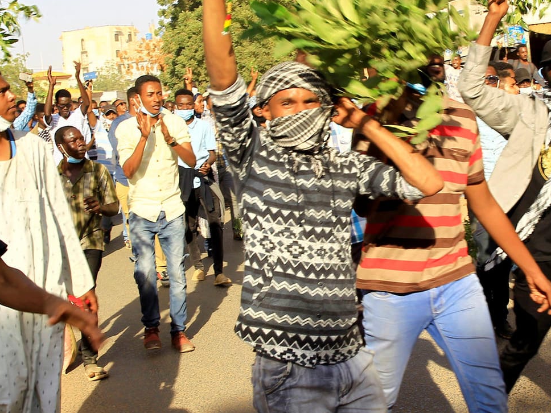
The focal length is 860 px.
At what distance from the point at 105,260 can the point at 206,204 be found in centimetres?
338

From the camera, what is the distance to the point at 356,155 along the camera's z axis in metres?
3.25

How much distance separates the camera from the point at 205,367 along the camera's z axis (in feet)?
22.5

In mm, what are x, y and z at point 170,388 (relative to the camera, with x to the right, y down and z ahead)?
(-773, 1346, 6448)

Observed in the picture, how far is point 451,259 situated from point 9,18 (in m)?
3.34

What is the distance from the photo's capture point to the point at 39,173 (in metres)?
4.98

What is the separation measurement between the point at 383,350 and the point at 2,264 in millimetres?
1578

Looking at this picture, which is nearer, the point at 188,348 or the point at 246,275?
the point at 246,275

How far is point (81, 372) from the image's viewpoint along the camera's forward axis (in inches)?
282

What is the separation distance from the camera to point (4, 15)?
549 cm

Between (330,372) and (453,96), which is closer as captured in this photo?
(330,372)

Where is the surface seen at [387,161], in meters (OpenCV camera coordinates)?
(0.46, -0.19, 3.52)

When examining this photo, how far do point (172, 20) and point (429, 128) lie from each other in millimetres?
37521

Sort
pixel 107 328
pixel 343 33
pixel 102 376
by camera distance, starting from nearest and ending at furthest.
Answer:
pixel 343 33 → pixel 102 376 → pixel 107 328

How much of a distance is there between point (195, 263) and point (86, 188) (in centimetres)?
332

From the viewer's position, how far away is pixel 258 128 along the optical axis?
131 inches

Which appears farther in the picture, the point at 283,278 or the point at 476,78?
the point at 476,78

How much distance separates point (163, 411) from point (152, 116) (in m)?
2.57

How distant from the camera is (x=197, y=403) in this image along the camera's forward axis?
6038 mm

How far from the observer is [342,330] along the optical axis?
308 cm

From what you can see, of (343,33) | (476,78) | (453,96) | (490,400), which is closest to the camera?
(343,33)

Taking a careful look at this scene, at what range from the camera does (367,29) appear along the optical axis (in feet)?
9.75

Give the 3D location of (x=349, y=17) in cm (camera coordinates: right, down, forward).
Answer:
(25, -64, 292)
